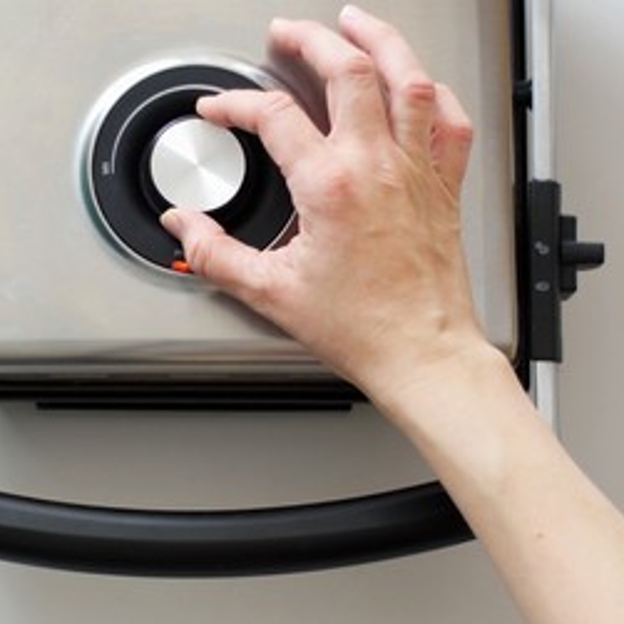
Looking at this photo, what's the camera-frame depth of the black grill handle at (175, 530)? 79.1 cm
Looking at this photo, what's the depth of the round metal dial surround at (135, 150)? 79.0 cm
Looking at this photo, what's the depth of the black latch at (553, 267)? 80.8 cm
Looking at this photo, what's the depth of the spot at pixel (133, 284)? 78.6 cm
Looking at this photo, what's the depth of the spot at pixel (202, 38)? 79.4 cm
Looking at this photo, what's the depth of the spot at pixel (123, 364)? 79.1 cm
